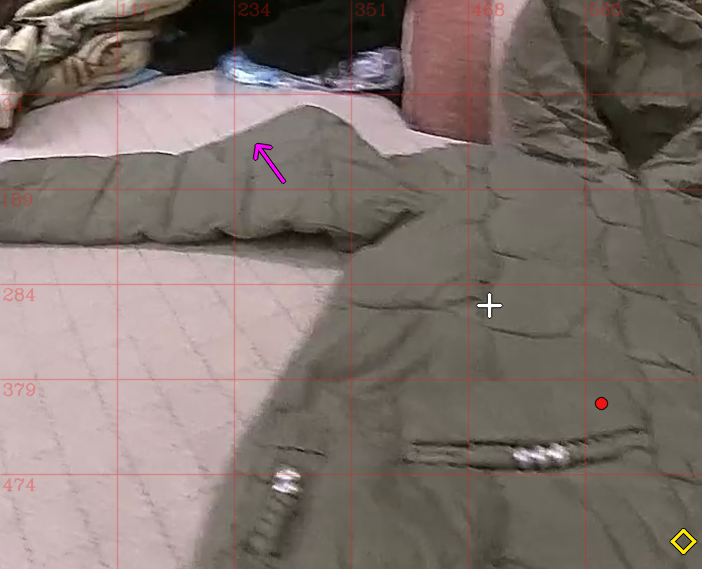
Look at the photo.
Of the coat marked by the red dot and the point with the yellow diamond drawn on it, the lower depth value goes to the point with the yellow diamond drawn on it.
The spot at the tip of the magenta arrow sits 56 centimetres from the camera.
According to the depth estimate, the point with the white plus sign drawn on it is 40 centimetres from the camera.
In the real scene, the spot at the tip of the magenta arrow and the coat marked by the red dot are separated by 37 centimetres, point to point.
